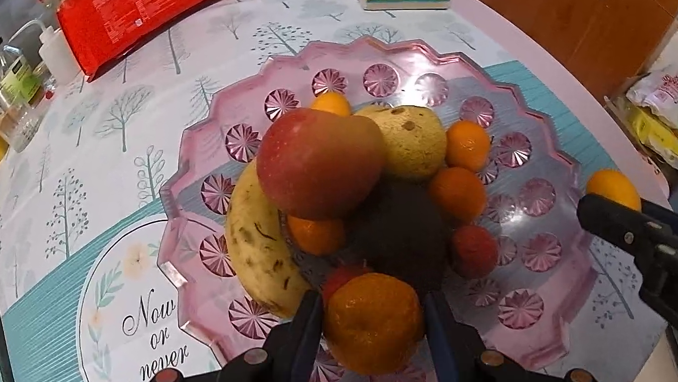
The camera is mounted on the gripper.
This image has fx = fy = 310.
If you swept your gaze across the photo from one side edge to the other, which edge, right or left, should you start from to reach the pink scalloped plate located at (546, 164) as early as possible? Right
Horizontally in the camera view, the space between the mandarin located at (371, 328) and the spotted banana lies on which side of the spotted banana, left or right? Right
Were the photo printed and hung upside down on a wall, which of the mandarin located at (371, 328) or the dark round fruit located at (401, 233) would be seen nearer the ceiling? The mandarin
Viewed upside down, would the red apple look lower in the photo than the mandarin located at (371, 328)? Yes
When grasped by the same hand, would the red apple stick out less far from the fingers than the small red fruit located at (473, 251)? No
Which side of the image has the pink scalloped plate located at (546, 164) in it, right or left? Right
